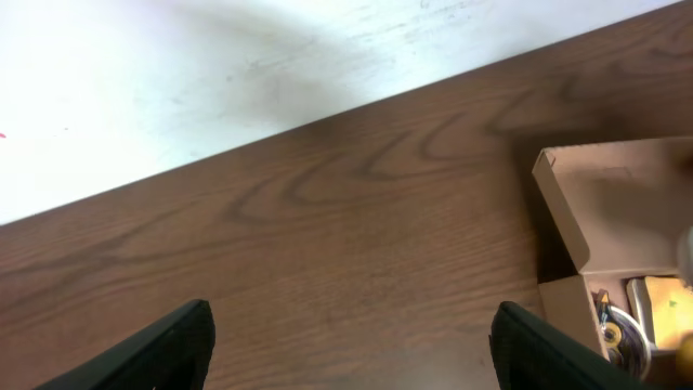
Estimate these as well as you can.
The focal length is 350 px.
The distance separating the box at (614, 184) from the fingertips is 0.43 m.
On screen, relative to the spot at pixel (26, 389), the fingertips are higher.
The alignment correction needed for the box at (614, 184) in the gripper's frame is 0.30 m to the right and 0.09 m down.
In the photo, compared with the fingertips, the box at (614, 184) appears higher.
